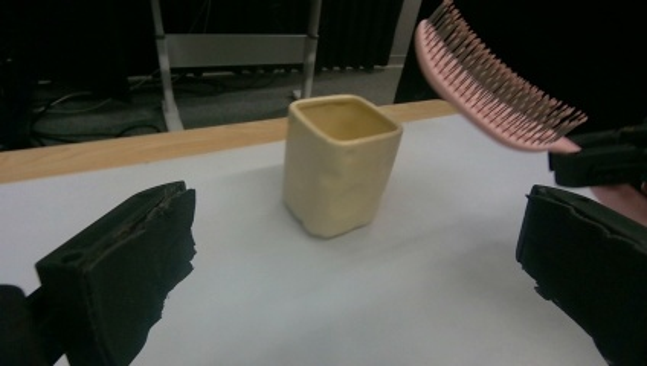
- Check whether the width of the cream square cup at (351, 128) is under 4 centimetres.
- No
